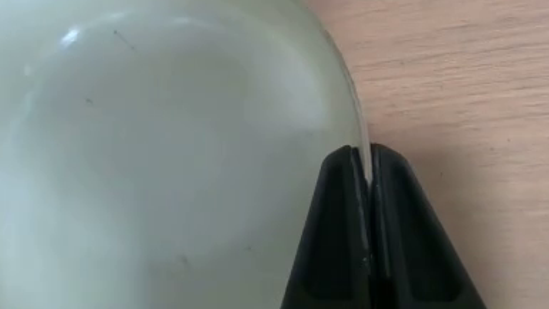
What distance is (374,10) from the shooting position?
18.6 cm

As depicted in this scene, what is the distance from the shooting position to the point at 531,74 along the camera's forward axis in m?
0.166

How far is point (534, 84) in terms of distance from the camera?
0.166 m

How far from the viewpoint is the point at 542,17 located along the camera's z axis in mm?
165

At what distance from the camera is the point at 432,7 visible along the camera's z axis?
178 mm

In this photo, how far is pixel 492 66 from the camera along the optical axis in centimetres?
17.1

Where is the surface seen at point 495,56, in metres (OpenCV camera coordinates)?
(0.085, -0.038, 0.170)

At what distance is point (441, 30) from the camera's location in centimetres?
17.7

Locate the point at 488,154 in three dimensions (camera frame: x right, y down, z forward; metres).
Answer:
(0.082, 0.000, 0.170)

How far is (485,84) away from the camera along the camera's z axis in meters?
0.171

